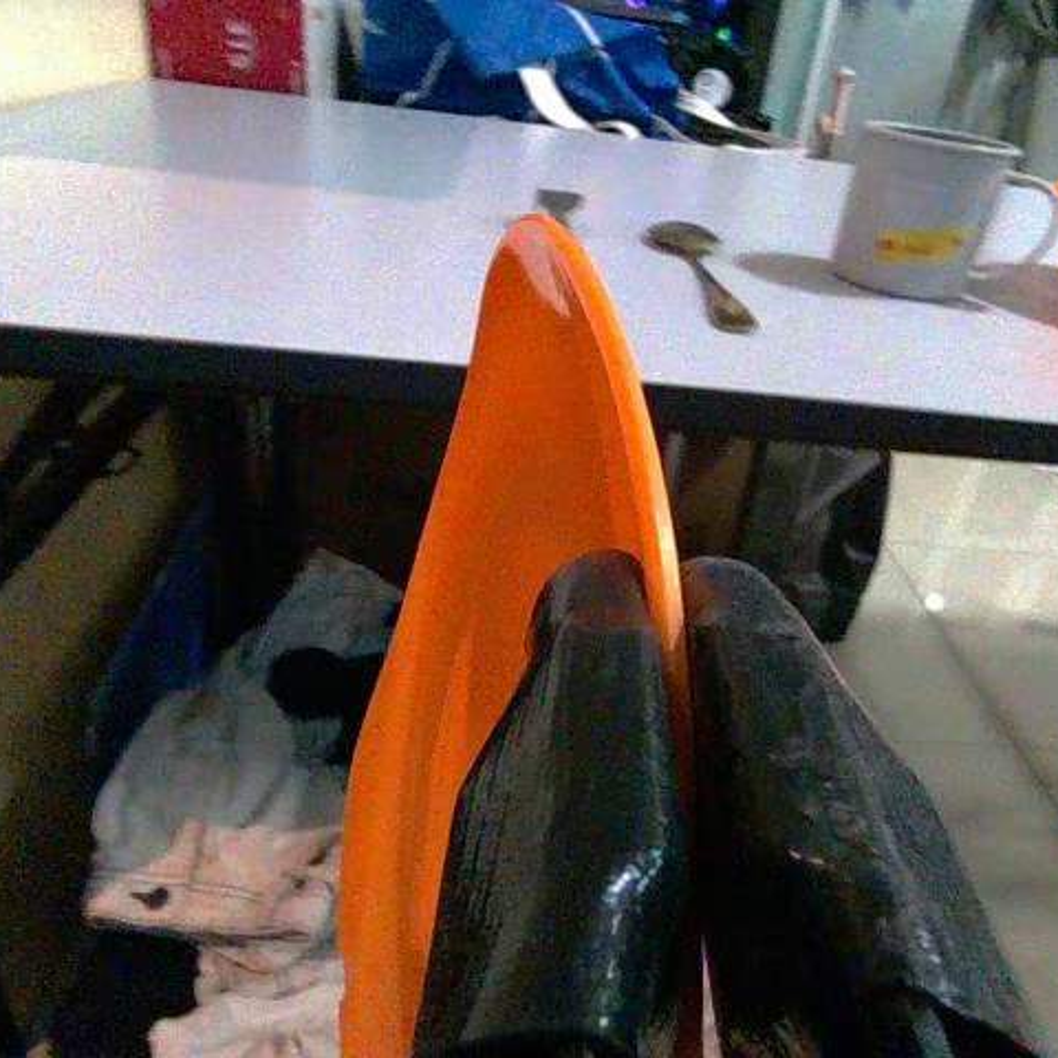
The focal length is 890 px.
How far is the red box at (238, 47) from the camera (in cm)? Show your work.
True span ≈ 14.9 cm
Endpoints: (150, 47), (303, 47)
Span in the image = 303 − 150 = 153 px
Depth = focal length × true span / span in the image = 890 × 14.9 / 153 = 86.7 cm
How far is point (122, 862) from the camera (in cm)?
61.6
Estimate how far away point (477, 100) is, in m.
0.973
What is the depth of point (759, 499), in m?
1.089
